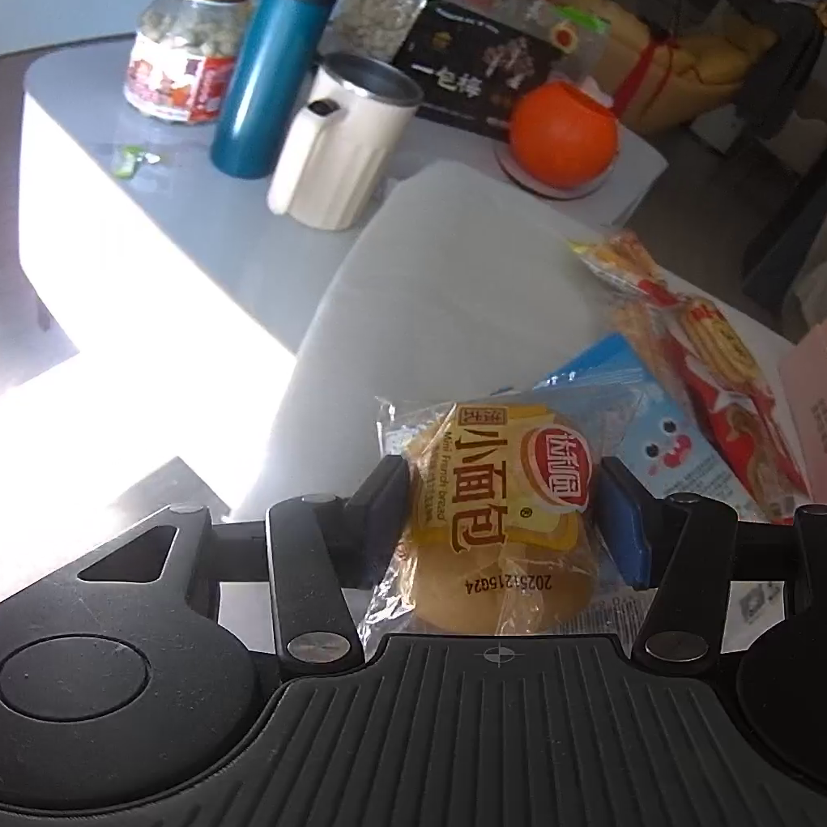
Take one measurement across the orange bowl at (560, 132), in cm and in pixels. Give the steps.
Real span ≈ 15.0 cm
Opposite edges: (514, 106), (607, 166)
Span in pixels = √((607 − 514)² + (166 − 106)²) = 111 px
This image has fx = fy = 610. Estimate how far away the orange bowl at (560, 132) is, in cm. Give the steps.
Distance from the camera = focal length × real span / span in pixels = 610 × 15.0 / 111 = 82.4 cm
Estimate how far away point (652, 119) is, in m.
1.969
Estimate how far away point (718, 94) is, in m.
1.895
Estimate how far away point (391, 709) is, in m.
0.050
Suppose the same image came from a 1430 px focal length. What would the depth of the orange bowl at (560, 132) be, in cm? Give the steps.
Distance from the camera = focal length × real span / span in pixels = 1430 × 15.0 / 111 = 193.2 cm
